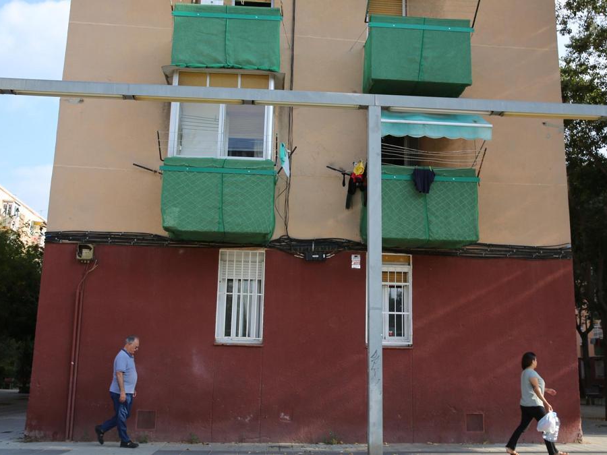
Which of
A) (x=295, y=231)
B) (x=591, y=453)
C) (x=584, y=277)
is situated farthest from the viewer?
(x=584, y=277)

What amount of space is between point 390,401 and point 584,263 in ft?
39.1

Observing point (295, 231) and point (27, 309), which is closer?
point (295, 231)

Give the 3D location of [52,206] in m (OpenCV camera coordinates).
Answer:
(-4.57, -0.38, 12.52)

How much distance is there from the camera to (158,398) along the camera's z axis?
11921 mm

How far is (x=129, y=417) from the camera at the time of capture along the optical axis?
11.9 m

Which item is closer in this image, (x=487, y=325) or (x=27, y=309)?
(x=487, y=325)

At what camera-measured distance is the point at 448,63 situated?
12.6 meters

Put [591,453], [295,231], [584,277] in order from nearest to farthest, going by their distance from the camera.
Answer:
[591,453] < [295,231] < [584,277]

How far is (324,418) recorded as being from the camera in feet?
39.1

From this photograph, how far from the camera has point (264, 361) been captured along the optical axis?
12.1 metres

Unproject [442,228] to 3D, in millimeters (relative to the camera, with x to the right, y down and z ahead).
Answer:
(2481, 24, 11977)

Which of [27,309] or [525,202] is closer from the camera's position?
[525,202]

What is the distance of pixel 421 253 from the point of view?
41.5ft

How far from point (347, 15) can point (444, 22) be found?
1999 mm

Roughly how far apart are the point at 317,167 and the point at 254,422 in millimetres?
4799

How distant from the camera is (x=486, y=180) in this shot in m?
13.0

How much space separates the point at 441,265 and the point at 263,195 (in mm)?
3623

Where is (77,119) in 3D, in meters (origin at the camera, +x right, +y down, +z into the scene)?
(-4.25, -2.03, 12.88)

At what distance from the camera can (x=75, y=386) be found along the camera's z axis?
1186 cm

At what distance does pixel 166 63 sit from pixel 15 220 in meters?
48.2

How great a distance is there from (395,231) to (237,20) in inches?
194
